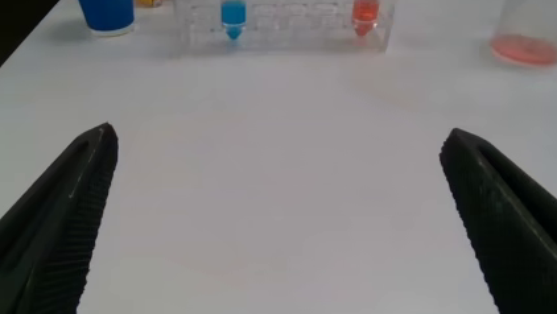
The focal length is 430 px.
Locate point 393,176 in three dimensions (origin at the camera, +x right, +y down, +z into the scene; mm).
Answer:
(87, 15, 336)

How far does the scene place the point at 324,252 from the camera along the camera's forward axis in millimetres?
278

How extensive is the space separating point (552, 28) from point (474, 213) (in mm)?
439

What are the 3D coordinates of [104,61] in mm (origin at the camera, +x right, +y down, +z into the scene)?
(-195, -107, 462)

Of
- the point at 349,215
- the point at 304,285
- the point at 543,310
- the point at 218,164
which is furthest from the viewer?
the point at 218,164

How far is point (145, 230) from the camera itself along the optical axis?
11.18 inches

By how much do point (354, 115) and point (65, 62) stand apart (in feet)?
1.058

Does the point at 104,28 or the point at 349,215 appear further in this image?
the point at 104,28

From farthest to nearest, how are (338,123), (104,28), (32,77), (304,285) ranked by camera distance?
(104,28)
(32,77)
(338,123)
(304,285)

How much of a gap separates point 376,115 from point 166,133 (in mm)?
189

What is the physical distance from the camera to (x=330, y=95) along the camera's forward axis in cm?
42.0

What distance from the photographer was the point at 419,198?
31.9 centimetres

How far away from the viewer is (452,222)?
0.992 feet

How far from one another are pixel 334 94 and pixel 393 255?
0.190m

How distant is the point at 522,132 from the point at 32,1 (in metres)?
2.903

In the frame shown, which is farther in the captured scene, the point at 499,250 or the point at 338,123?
the point at 338,123

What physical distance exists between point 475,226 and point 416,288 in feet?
0.568

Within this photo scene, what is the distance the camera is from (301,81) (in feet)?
1.439

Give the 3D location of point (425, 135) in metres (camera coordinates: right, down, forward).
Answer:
(0.125, -0.019, 0.378)

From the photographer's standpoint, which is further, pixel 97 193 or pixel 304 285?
pixel 304 285

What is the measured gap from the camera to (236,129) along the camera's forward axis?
0.374 meters

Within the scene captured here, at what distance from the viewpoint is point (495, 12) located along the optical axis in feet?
1.920

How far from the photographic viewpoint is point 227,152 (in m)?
0.351
